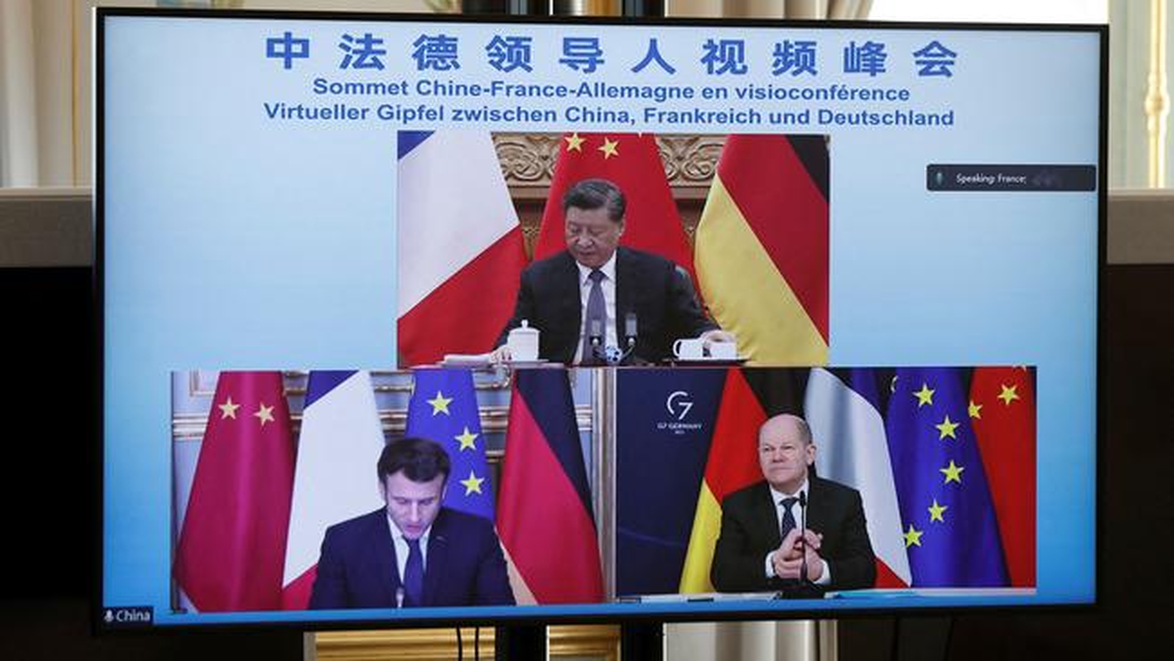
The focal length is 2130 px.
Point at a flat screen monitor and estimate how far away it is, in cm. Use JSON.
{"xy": [595, 320], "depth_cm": 306.6}
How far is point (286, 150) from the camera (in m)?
3.035
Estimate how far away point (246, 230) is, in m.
3.026
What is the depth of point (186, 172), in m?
3.012
